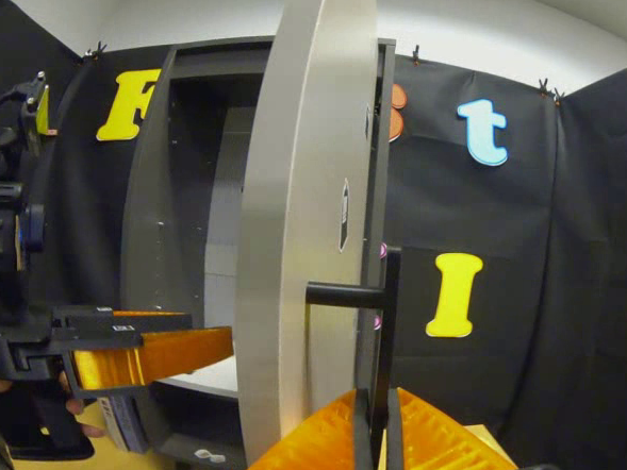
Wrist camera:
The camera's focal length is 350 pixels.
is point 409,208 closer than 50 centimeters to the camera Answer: No
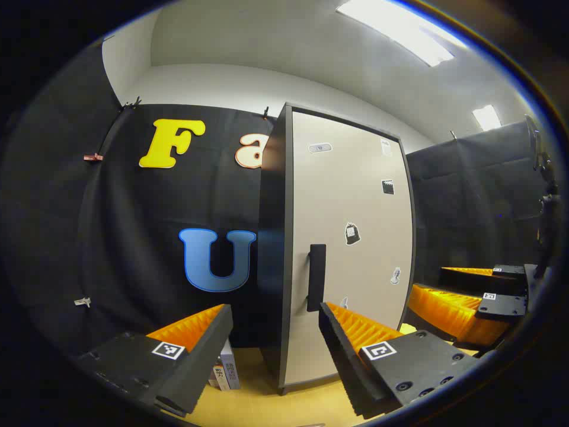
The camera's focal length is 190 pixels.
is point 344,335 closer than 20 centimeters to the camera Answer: Yes
